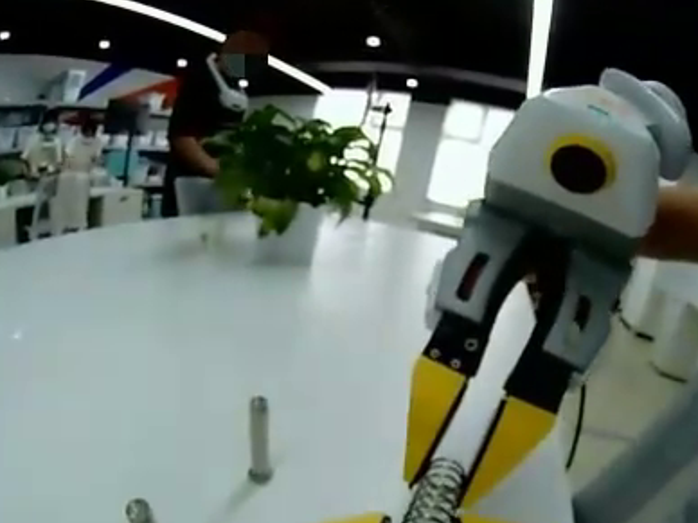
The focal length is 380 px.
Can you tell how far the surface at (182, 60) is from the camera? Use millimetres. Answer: About 4570 mm
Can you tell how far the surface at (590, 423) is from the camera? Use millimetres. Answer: About 1686 mm
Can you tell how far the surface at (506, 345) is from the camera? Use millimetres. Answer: About 499 mm
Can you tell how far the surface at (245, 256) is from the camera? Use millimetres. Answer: About 829 mm
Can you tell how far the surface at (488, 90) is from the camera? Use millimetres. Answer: About 4573 mm
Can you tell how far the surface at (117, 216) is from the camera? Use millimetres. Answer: About 2637 mm
